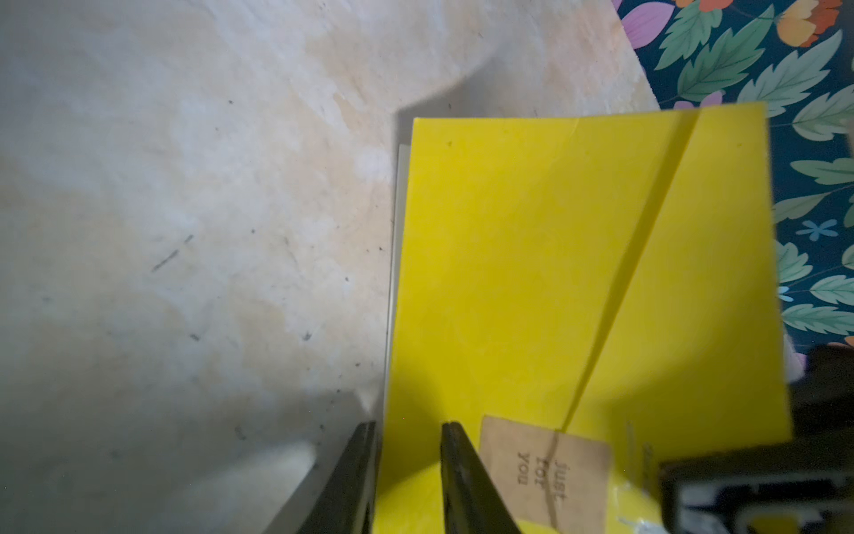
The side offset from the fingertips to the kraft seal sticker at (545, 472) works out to 0.037 m right.
